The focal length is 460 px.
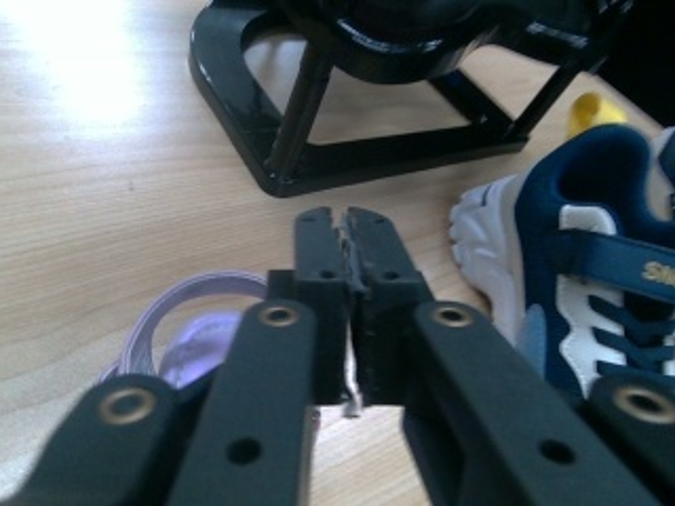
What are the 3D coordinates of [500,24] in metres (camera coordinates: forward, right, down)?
(0.270, 0.094, -0.133)

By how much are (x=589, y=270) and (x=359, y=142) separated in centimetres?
17.4

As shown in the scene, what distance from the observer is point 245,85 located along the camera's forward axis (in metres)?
0.312

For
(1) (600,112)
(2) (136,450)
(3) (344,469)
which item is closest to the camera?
(2) (136,450)

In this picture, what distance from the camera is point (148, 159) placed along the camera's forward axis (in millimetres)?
256

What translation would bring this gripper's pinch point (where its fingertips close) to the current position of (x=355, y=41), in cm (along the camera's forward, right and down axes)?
(9.8, 1.0, -9.1)

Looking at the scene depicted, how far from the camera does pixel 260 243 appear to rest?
24.8cm

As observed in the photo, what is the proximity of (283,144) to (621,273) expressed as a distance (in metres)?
0.173

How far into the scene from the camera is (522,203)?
0.829ft

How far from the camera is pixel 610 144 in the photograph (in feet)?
0.801

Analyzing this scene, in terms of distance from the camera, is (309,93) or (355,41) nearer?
(355,41)

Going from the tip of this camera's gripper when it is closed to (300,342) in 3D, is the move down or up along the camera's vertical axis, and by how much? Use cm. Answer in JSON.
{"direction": "down", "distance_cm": 1.8}

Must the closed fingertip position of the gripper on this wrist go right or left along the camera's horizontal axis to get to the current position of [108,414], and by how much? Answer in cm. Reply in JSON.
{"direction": "left", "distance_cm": 2.7}

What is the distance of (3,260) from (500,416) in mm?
215

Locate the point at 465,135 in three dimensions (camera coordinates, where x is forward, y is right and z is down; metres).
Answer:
(0.377, 0.103, -0.095)

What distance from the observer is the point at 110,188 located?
0.235 m

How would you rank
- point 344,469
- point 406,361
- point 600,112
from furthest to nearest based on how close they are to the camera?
point 600,112, point 344,469, point 406,361

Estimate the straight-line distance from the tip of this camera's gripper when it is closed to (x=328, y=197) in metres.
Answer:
0.185

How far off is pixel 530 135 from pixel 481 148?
0.101m

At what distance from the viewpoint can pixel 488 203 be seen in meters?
0.285

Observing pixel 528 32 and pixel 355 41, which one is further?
pixel 528 32

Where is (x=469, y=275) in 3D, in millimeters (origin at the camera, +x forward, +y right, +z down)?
(283, 80, 13)

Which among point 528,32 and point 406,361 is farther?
point 528,32

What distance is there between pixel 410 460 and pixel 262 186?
167 mm

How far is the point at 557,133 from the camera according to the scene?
46.8cm

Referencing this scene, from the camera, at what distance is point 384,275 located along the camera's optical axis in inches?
3.40

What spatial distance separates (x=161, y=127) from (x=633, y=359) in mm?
274
